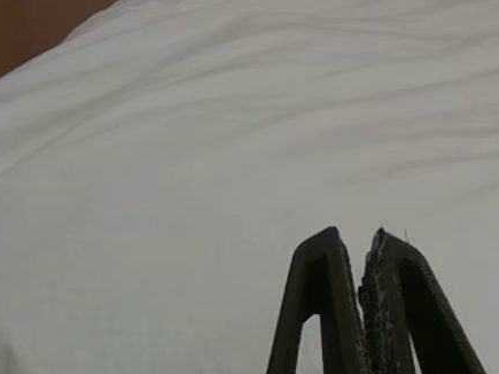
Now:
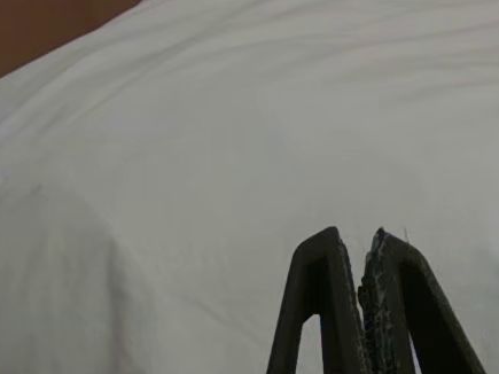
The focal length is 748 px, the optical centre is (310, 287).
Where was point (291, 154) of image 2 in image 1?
[230, 245]
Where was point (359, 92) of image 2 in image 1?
[309, 169]
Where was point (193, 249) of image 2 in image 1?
[109, 361]
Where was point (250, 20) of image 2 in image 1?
[187, 71]
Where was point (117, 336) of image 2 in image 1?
out of view
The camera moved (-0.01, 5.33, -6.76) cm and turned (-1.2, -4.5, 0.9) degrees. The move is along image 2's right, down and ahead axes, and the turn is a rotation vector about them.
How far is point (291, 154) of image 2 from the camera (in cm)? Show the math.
In image 1: (230, 245)
Lens distortion: small
Corrected for the turn = (230, 245) rotated by (1.2, 4.5, -0.9) degrees = (288, 230)
Disparity in y = 230 - 154 = 76 px
Pixels from centre = 230 - 287 = -57 px
Depth = (focal length * move down - pixels from centre * move ahead) / disparity = (748 * 5.33 - (-57) * (-6.76)) / 76 = (3986.84 - 385.32) / 76 = 3601.52 / 76 = 47.4 cm
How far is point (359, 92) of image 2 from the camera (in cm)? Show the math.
In image 1: (309, 169)
Lens distortion: small
Corrected for the turn = (309, 169) rotated by (1.2, 4.5, -0.9) degrees = (366, 152)
Disparity in y = 152 - 92 = 60 px
Pixels from centre = 152 - 287 = -135 px
Depth = (focal length * move down - pixels from centre * move ahead) / disparity = (748 * 5.33 - (-135) * (-6.76)) / 60 = (3986.84 - 912.6) / 60 = 3074.24 / 60 = 51.2 cm
